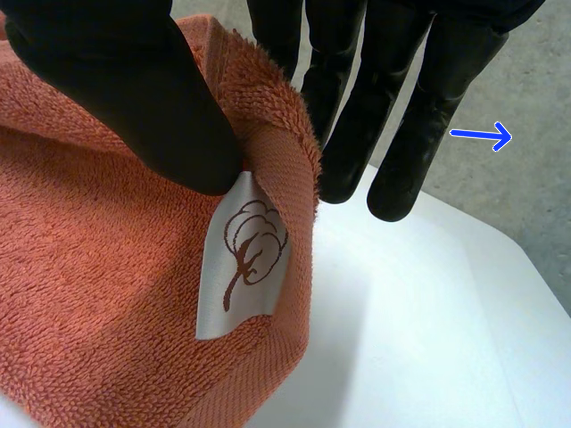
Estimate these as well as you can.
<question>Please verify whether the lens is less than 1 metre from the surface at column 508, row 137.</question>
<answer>Yes</answer>
